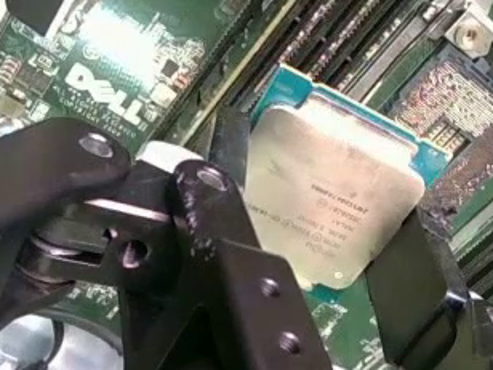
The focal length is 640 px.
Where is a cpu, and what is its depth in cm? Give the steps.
Pixel: (333, 185)
Edge pixels: (247, 142), (395, 231)
Size in pixels = √((395 − 247)² + (231 − 142)²) = 173 px
Real size ≈ 4.2 cm
Distance = focal length × real size / size in pixels = 640 × 4.2 / 173 = 15.5 cm
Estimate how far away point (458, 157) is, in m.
0.219
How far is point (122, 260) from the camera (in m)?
0.105
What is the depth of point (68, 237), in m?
0.100
